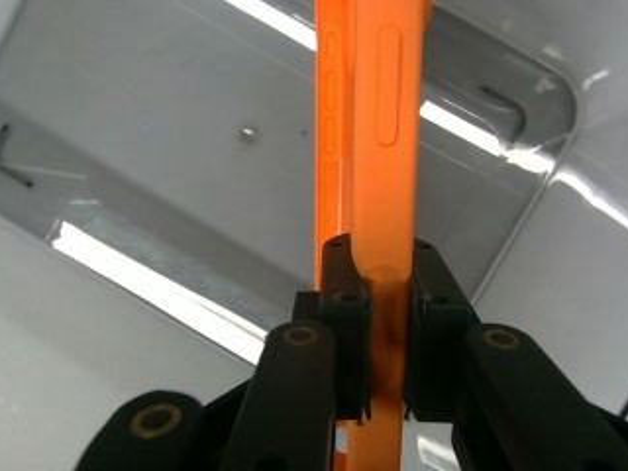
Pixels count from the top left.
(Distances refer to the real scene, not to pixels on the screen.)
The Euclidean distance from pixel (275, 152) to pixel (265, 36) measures two inches.
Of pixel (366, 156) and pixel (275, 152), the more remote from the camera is pixel (275, 152).
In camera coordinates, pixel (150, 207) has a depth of seven inches.
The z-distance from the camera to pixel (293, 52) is seven inches.
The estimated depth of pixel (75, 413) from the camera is eight inches.
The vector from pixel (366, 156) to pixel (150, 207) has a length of five inches.
